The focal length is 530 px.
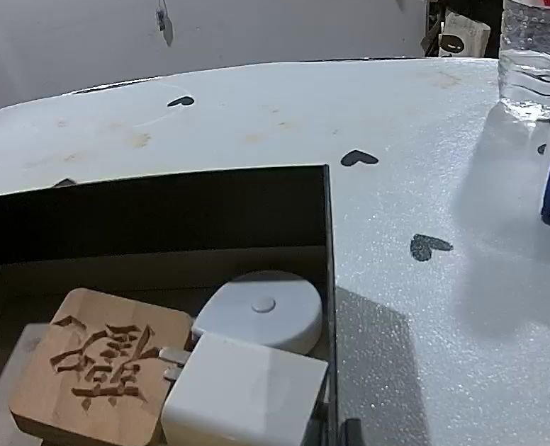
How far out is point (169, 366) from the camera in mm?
209

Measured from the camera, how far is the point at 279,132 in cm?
43.3

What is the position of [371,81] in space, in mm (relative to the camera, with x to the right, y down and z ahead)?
(95, -146, 522)

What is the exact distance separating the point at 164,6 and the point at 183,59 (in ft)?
0.44

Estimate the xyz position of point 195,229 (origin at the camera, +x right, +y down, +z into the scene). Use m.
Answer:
(-0.038, 0.002, 0.254)

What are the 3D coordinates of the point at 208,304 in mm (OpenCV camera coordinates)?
(-31, 36, 238)

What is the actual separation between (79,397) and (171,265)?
91 mm

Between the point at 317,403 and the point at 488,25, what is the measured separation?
1041 millimetres

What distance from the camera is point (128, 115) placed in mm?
511

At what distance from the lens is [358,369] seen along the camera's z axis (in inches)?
8.62

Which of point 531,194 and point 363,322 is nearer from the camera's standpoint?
point 363,322

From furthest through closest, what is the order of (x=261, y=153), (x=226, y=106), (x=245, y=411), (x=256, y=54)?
(x=256, y=54) → (x=226, y=106) → (x=261, y=153) → (x=245, y=411)

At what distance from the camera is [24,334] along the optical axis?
10.18 inches

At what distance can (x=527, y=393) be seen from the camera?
19.5 cm

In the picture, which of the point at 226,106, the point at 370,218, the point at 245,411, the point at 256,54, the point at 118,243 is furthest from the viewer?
the point at 256,54

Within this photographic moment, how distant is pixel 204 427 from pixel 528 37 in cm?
40.1

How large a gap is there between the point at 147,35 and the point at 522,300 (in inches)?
42.46

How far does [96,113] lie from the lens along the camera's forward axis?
1.743 ft

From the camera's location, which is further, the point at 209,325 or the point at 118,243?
the point at 118,243

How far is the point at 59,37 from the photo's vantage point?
1.12m

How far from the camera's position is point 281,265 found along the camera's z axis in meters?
0.26

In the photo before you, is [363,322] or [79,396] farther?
[363,322]

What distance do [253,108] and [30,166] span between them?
212 millimetres
